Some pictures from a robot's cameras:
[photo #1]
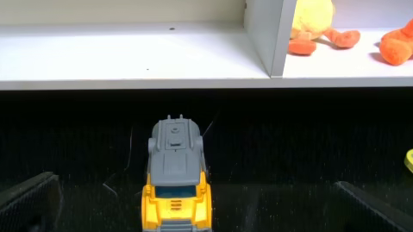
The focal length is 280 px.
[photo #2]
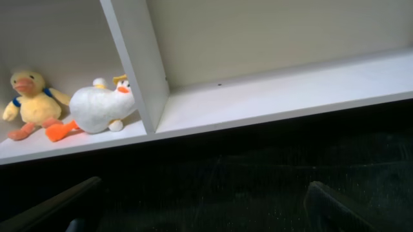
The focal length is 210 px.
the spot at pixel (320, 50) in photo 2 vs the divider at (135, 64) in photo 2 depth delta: 15.5 cm
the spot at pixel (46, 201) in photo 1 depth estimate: 8.7 cm
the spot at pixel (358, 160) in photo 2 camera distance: 30.5 cm
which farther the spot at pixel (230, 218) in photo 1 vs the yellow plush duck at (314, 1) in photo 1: the yellow plush duck at (314, 1) in photo 1
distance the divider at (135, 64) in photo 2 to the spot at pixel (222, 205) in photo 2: 22.6 cm
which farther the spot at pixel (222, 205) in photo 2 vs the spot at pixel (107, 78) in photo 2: the spot at pixel (107, 78) in photo 2
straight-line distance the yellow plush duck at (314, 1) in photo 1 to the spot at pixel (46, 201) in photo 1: 35.3 cm
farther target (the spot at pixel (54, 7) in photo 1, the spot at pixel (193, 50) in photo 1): the spot at pixel (54, 7) in photo 1
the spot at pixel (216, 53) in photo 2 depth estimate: 44.2 cm
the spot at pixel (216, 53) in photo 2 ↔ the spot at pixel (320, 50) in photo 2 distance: 21.9 cm
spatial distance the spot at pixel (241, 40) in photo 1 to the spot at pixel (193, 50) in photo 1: 7.4 cm
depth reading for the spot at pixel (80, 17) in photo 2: 38.3 cm
